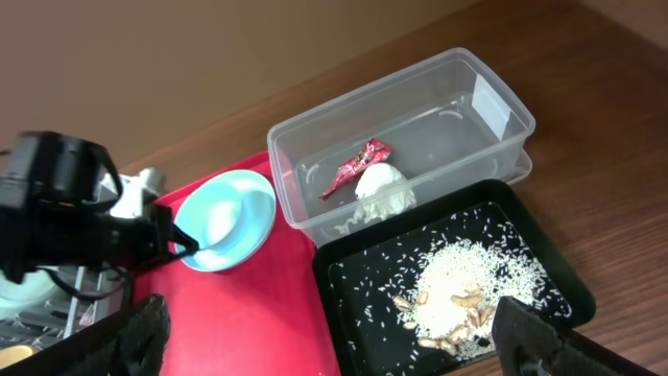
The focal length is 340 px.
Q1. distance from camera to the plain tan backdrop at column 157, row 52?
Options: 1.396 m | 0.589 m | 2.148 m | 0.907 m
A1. 0.589 m

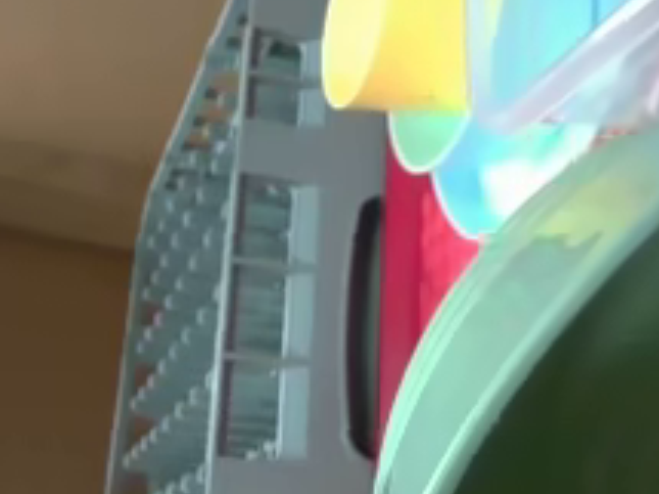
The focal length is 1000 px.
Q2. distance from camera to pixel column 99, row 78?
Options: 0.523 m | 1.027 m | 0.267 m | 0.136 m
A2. 1.027 m

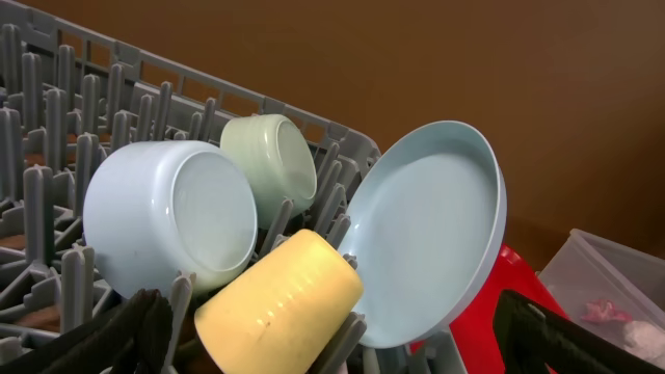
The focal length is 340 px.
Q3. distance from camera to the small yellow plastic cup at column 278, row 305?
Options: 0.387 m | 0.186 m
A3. 0.186 m

